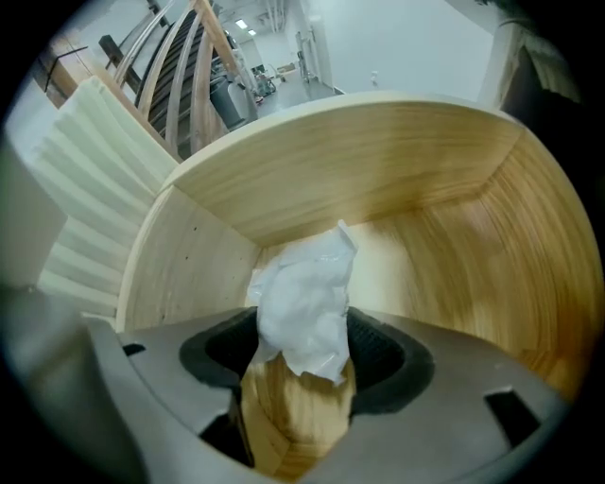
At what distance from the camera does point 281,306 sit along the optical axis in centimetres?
8.0

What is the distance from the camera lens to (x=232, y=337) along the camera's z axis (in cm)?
5.9

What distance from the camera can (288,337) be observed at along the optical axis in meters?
0.078

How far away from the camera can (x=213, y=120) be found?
2.826ft

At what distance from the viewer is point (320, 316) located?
0.081 meters

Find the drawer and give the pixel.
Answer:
(378, 181)

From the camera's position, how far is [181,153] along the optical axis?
0.669 m

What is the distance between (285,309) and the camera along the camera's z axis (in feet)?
0.258
